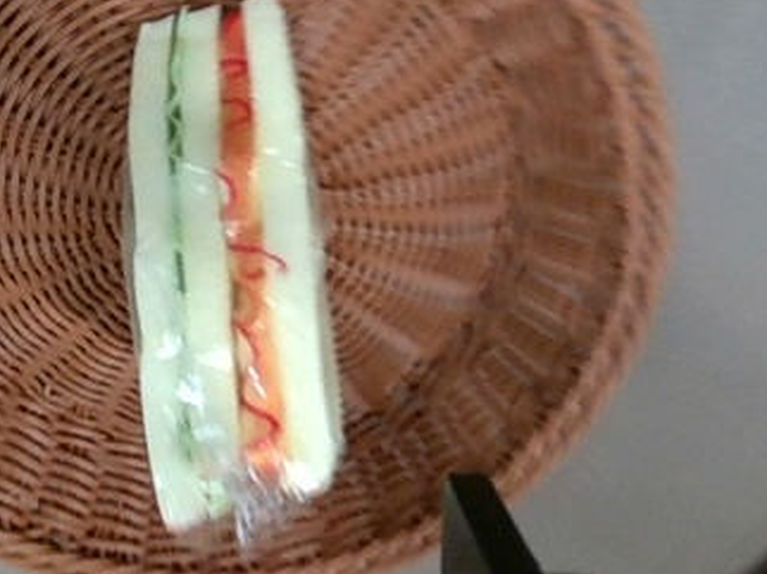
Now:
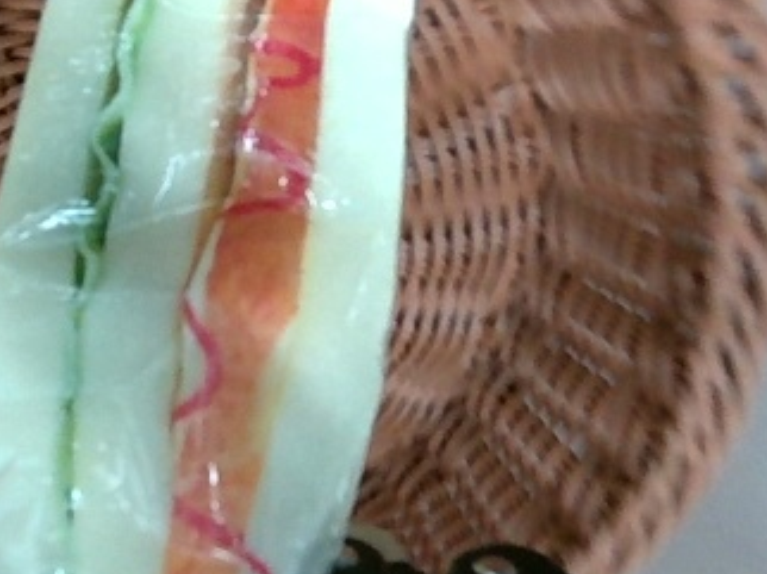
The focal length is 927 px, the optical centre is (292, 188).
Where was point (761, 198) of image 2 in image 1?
[640, 88]
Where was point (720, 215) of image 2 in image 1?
[618, 105]
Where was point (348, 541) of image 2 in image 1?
on the gripper
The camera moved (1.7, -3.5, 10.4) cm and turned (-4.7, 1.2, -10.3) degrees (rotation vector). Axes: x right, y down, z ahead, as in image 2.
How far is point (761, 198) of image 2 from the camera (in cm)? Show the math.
In image 1: (640, 88)
Lens distortion: small
Without the rotation = (640, 88) rotated by (4.7, -1.2, 10.3) degrees = (640, 74)
Disparity in y = 74 − 198 = -124 px
Pixels from centre = 74 − 188 = -114 px
Depth = (focal length × move down − pixels from centre × move ahead) / disparity = (927 × (-3.5) − (-114) × 10.4) / (-124) = (-3244.5 − (-1185.6)) / (-124) = -2058.9 / (-124) = 16.6 cm
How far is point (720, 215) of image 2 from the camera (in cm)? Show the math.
In image 1: (618, 105)
Lens distortion: small
Without the rotation = (618, 105) rotated by (4.7, -1.2, 10.3) degrees = (615, 87)
Disparity in y = 87 − 215 = -128 px
Pixels from centre = 87 − 188 = -101 px
Depth = (focal length × move down − pixels from centre × move ahead) / disparity = (927 × (-3.5) − (-101) × 10.4) / (-128) = (-3244.5 − (-1050.4)) / (-128) = -2194.1 / (-128) = 17.1 cm
